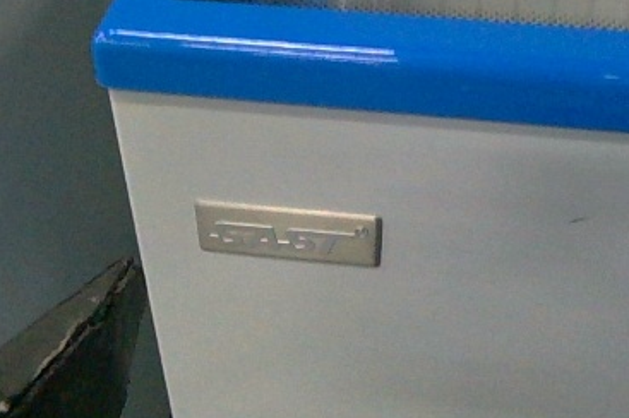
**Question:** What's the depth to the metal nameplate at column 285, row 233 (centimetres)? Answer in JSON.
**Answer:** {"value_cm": 26.9}

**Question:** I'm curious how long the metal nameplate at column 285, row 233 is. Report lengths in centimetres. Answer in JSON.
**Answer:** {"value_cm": 7.4}

